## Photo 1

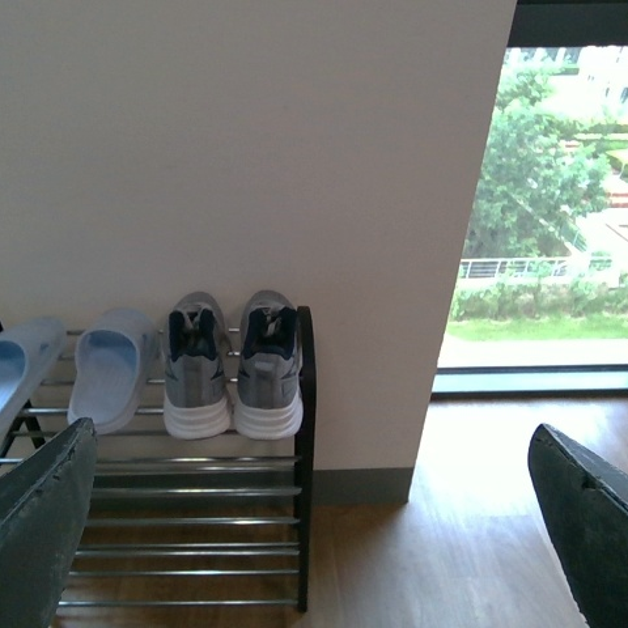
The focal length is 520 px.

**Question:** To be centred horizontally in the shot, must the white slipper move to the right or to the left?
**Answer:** right

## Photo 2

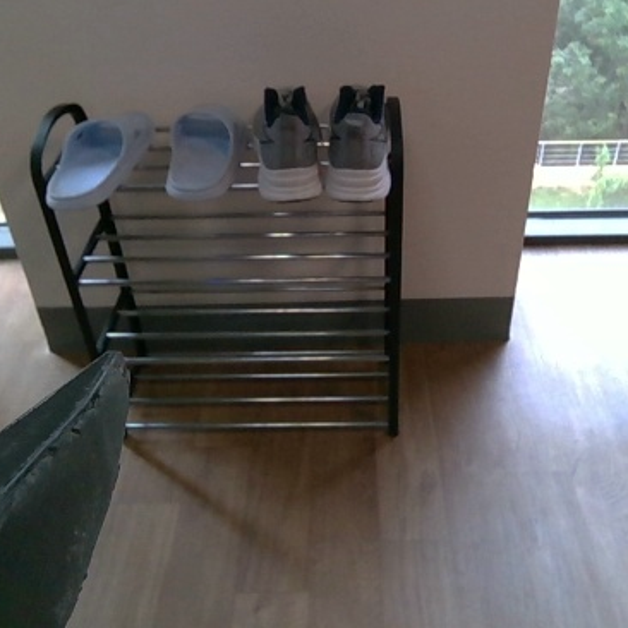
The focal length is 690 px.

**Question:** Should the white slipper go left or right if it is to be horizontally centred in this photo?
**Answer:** right

